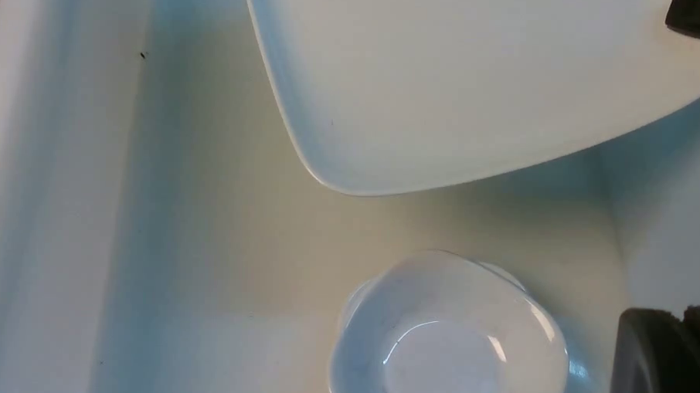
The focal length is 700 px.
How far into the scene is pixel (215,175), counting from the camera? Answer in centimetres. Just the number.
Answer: 48.0
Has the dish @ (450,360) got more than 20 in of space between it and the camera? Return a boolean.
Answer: False
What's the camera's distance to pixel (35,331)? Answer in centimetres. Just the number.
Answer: 35.3
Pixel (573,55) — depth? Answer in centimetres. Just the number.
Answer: 34.6
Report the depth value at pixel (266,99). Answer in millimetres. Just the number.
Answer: 513
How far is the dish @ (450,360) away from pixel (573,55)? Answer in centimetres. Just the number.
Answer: 19.8
